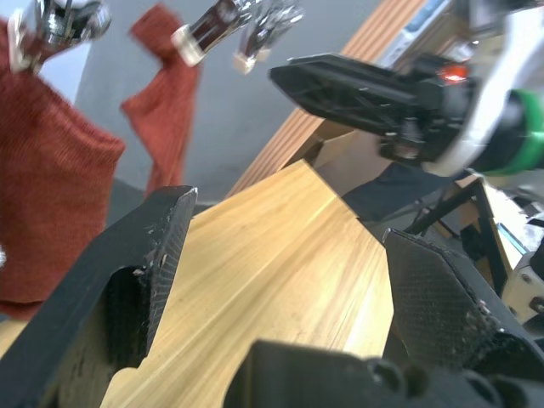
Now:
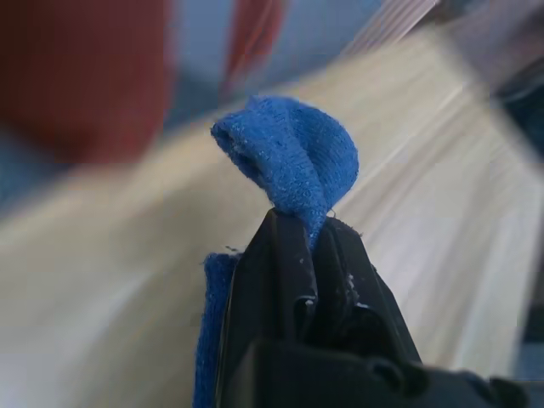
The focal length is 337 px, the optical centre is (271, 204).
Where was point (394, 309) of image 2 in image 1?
on the gripper
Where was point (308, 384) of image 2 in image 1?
on the gripper
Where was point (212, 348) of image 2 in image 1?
on the gripper
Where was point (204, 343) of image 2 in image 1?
on the gripper
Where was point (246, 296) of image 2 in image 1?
on the gripper
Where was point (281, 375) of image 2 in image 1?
on the gripper
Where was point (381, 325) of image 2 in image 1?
on the gripper
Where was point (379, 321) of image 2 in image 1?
on the gripper
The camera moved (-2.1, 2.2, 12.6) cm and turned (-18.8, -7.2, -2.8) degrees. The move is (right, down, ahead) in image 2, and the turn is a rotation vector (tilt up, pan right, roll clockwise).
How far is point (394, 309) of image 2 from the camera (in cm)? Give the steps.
Match in image 1: it moves with the camera, so can't triangulate
Depth by eye ≈ 6.7 cm
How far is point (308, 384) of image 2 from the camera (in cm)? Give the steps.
Match in image 1: it moves with the camera, so can't triangulate
Depth by eye ≈ 4.9 cm
